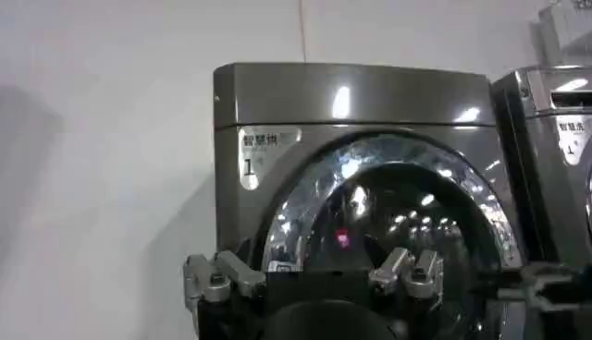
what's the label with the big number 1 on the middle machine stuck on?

the machine's front, upper left

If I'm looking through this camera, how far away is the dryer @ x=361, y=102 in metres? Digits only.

0.626

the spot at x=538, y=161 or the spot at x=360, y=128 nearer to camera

spot at x=360, y=128

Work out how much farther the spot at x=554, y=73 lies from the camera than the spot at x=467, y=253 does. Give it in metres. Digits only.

0.150

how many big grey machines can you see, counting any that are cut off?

there are two, one in the middle and one partly cut off on the right.

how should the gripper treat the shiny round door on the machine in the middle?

approach it slowly and avoid knocking or scraping its glossy surface.

